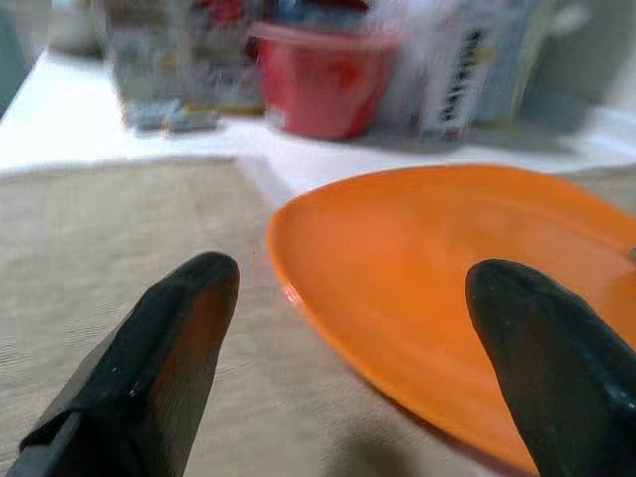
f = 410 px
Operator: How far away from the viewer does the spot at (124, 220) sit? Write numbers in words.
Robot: twenty-one centimetres
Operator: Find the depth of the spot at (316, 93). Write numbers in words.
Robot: thirty-four centimetres
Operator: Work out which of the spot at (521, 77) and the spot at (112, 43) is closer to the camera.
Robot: the spot at (112, 43)
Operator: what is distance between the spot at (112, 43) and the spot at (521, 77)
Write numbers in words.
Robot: thirty-nine centimetres
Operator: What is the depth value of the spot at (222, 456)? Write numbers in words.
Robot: twelve centimetres
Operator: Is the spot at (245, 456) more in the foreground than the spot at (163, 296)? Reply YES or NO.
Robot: NO
